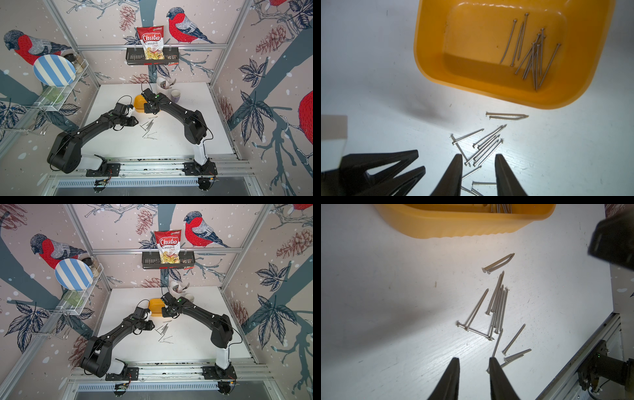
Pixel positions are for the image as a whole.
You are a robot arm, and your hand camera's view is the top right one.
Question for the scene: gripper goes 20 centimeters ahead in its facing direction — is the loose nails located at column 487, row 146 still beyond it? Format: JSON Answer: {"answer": false}
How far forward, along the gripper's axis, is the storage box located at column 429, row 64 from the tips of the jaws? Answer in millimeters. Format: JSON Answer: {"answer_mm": 129}
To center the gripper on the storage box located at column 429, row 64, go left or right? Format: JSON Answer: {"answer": "left"}
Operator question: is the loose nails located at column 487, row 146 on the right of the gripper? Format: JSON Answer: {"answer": true}
